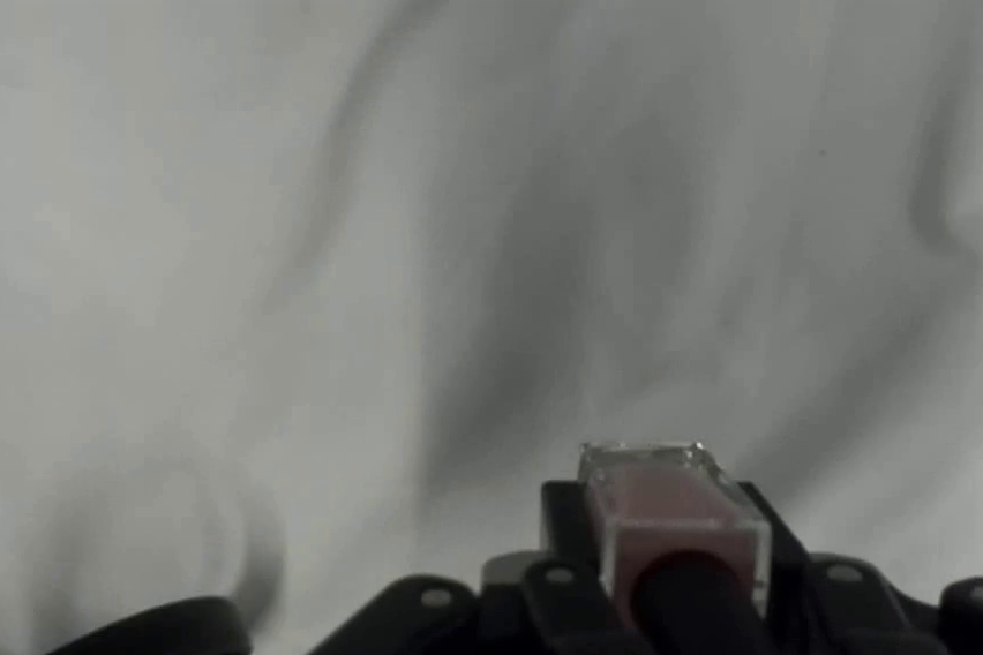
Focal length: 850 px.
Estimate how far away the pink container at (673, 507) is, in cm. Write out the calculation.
Actual span ≈ 2.9 cm
Edge pixels: (595, 533), (771, 529)
Span in the image = √((771 - 595)² + (533 - 529)²) = 176 px
Depth = focal length × actual span / span in the image = 850 × 2.9 / 176 = 14.0 cm
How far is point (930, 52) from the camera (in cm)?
21.3
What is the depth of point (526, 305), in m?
0.226
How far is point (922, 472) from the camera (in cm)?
24.6
